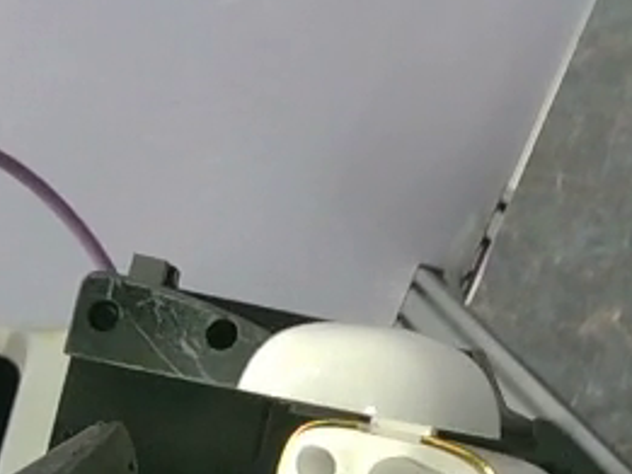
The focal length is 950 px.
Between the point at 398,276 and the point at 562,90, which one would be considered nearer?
the point at 562,90

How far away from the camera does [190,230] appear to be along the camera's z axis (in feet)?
2.277

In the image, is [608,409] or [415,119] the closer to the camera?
[608,409]

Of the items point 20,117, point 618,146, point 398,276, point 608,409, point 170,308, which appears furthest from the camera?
point 398,276

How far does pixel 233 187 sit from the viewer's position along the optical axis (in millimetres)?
692

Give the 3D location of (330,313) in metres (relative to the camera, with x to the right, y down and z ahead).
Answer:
(0.013, 0.061, 0.755)

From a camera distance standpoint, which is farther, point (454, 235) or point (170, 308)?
point (454, 235)

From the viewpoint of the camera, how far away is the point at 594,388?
0.543 m

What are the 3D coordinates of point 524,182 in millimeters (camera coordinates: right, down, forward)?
(147, -38, 660)

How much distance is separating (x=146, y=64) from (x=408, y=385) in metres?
0.532

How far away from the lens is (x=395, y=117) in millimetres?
709

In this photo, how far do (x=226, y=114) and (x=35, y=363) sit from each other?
0.432 m

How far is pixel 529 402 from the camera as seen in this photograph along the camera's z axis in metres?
0.591

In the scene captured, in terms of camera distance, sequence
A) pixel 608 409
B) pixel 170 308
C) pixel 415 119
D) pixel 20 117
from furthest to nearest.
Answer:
pixel 415 119
pixel 20 117
pixel 608 409
pixel 170 308

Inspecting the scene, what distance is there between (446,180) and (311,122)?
123mm

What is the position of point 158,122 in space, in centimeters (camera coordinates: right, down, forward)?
(-10.5, -7.6, 65.9)

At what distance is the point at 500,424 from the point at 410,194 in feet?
1.957

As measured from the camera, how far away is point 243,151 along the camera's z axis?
2.243ft

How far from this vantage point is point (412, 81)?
70.2cm

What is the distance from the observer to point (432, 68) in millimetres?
703

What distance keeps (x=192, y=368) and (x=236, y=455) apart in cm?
2.9

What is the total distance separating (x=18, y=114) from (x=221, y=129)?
0.132 meters

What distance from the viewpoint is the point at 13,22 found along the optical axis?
1.996 feet
